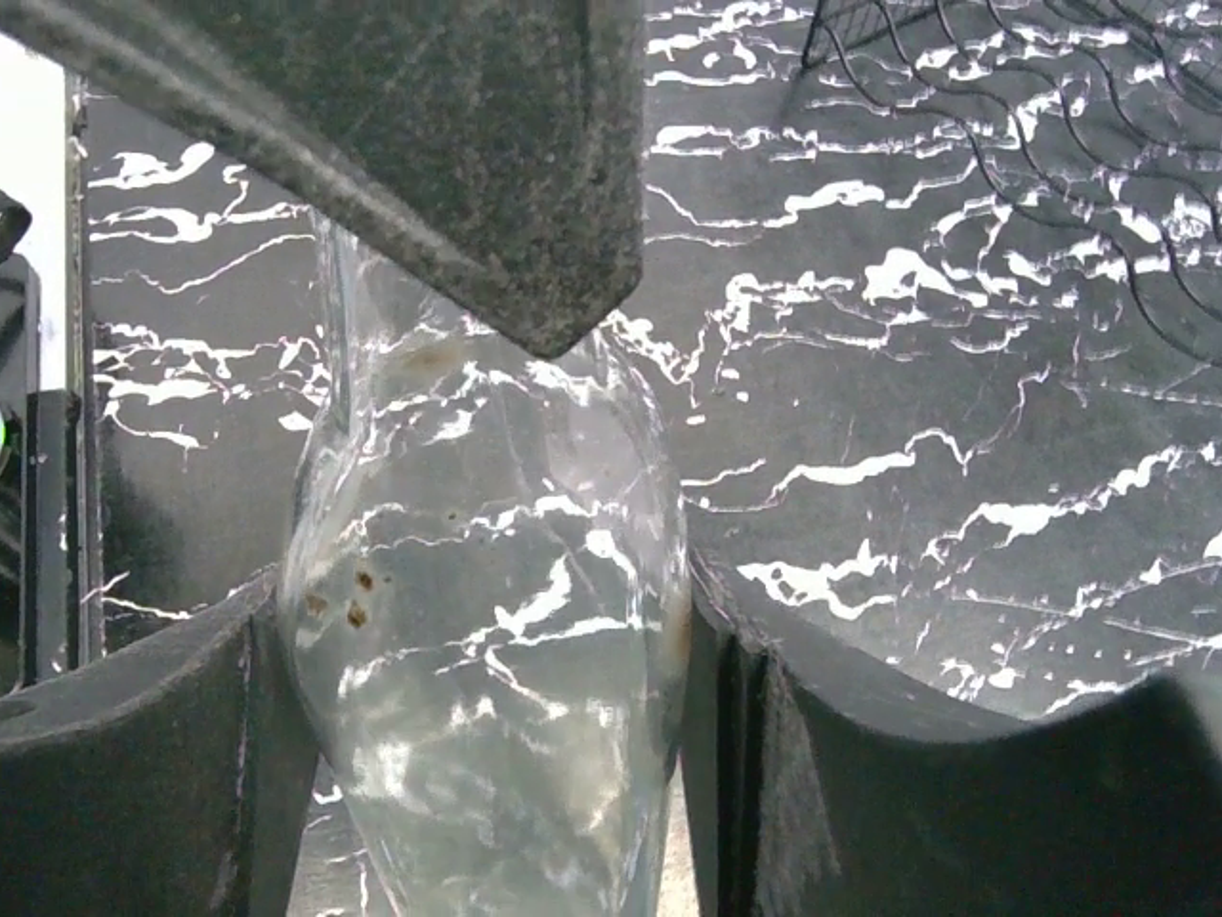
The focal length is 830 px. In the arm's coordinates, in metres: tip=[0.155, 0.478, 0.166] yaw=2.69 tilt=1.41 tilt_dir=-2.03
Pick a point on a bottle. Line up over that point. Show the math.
Bottle: at (487, 593)
Going straight down, the gripper lands at: (509, 565)
Gap right in the image ≈ -0.003 m
Gap up in the image ≈ -0.022 m
Image right, in the arm's axes = (cos(yaw), sin(yaw)) = (cos(2.69), sin(2.69)) = (-0.900, 0.436)
Image up, in the arm's axes = (-sin(yaw), cos(yaw)) = (-0.436, -0.900)
Move = gap right × image right + gap up × image up = -0.003 × (-0.900, 0.436) + (-0.022) × (-0.436, -0.900) = (0.012, 0.018) m
Goal = tip + move = (0.155, 0.478) + (0.012, 0.018) = (0.167, 0.496) m
Distance to move = √(0.012² + 0.018²) = 0.022 m
Lined up before the move (within 0.02 m)? 0.022 ≥ 0.02, so no
